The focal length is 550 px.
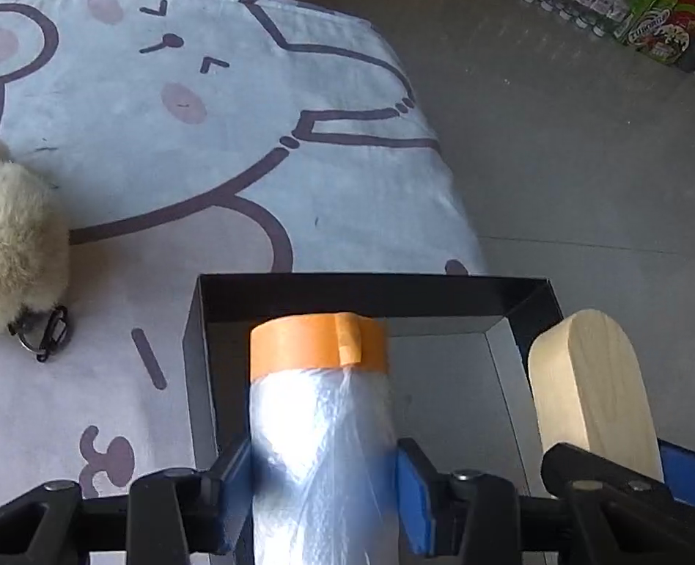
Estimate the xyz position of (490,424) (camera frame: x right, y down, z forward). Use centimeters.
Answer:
(8.3, 8.1, 30.4)

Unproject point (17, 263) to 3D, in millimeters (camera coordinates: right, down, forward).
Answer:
(-133, -10, 194)

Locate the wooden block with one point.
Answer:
(594,389)

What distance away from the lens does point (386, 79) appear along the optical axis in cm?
44.1

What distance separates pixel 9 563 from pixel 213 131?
1.067 ft

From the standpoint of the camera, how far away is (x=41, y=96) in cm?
32.1

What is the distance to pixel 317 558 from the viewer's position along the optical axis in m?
0.114

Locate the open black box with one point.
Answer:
[370, 296]

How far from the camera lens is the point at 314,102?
1.305 feet

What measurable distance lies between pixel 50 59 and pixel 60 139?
8.9 centimetres

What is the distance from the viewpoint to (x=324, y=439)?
125 millimetres

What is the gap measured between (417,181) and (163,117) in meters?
0.183

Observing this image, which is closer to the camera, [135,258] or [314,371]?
[314,371]

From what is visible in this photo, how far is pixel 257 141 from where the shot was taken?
358mm

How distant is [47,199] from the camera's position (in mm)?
205

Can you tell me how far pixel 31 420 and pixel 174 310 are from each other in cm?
9.3

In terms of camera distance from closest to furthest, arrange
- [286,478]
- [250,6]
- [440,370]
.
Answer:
[286,478], [440,370], [250,6]

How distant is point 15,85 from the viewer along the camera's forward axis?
0.318 m

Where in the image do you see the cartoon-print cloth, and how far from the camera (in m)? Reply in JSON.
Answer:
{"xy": [150, 118], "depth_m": 0.340}

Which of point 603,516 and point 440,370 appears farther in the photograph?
point 440,370
